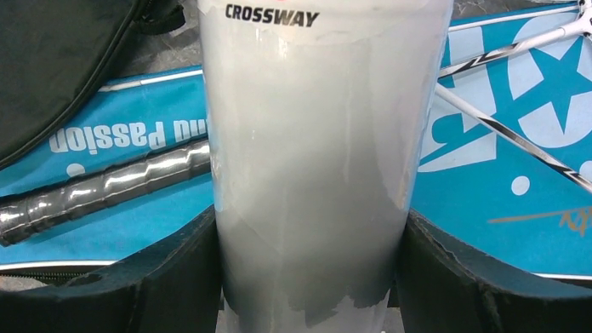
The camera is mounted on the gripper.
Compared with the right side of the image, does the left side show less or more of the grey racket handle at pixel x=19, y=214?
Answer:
more
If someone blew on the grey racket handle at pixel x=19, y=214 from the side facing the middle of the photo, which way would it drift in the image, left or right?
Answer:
left
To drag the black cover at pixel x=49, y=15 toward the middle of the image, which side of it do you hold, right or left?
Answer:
right
